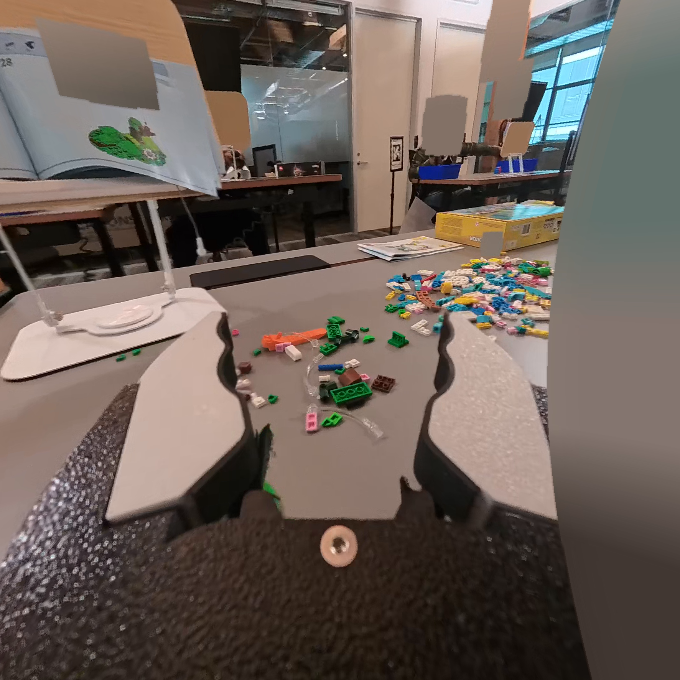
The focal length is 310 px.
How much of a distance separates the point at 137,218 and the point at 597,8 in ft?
17.813

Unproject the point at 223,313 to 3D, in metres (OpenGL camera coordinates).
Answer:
(-0.045, 0.011, -0.118)

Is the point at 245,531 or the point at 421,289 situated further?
the point at 421,289

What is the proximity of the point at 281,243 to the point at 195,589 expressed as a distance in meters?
4.210

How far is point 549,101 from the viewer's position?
174.01 inches

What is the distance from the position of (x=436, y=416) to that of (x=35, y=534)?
0.270 ft

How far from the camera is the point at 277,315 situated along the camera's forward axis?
409 millimetres

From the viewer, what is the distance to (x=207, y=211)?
1570 mm

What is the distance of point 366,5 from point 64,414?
15.945 ft

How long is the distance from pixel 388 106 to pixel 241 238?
3.539 metres

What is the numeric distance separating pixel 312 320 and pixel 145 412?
0.318 metres

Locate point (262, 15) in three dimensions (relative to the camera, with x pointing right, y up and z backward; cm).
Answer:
(-77.9, 328.3, -300.3)

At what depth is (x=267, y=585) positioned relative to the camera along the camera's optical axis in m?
0.046

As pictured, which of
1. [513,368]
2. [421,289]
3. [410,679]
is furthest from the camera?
[421,289]

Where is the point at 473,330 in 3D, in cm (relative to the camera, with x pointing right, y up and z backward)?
(4.7, 0.4, -11.1)

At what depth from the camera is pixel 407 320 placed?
0.382 metres

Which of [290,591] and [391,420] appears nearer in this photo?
[290,591]

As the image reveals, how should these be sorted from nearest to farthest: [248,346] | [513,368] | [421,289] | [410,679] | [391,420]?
1. [410,679]
2. [513,368]
3. [391,420]
4. [248,346]
5. [421,289]

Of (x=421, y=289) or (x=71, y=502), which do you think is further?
(x=421, y=289)

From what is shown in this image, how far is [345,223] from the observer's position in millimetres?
4439

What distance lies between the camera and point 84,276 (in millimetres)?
3077

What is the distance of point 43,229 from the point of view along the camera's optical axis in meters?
1.307

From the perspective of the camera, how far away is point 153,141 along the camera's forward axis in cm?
33.0
